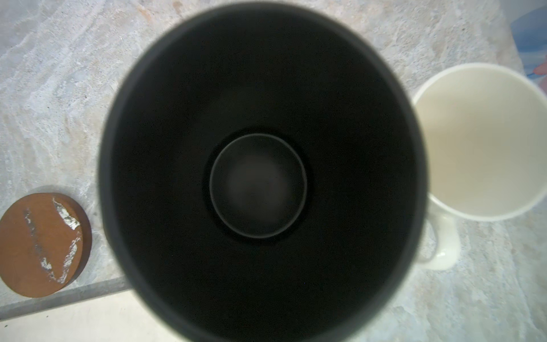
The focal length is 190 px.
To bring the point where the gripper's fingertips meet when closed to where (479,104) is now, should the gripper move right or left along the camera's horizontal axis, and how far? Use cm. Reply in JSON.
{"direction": "right", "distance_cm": 14.6}

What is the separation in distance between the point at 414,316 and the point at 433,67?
0.831 feet

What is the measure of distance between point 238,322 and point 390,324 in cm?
22.6

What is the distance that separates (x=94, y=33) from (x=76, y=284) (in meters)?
0.290

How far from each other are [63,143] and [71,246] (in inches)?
4.67

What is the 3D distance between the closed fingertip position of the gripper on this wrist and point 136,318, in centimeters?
20.6

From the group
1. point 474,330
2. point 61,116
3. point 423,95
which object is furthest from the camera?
point 61,116

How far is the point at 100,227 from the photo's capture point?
0.743 feet

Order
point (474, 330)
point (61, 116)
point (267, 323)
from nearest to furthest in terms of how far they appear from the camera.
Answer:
point (267, 323), point (474, 330), point (61, 116)

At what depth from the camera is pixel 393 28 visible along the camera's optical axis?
22.2 cm

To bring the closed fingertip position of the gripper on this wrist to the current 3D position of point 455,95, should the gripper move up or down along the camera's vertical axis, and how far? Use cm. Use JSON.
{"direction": "up", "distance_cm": 9.7}

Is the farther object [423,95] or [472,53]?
[472,53]

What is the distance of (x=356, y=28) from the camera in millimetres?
224

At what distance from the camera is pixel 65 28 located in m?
0.248

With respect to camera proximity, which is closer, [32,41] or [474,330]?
[474,330]

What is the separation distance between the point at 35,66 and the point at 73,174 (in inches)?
5.75

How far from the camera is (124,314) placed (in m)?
0.214

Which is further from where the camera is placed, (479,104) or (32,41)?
(32,41)

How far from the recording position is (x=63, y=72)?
244 millimetres

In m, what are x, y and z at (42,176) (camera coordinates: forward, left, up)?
(0.236, 0.265, -0.006)

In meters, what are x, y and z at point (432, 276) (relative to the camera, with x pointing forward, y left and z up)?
(0.201, -0.183, -0.103)

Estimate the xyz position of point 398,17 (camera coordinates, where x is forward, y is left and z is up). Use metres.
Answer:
(0.222, -0.163, 0.167)

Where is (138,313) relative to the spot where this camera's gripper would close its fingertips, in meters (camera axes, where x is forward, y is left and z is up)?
(0.119, 0.132, -0.098)

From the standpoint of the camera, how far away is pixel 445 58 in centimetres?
21.5

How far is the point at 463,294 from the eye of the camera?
0.649 ft

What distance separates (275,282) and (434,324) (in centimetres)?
23.3

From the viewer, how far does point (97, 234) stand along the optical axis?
8.89 inches
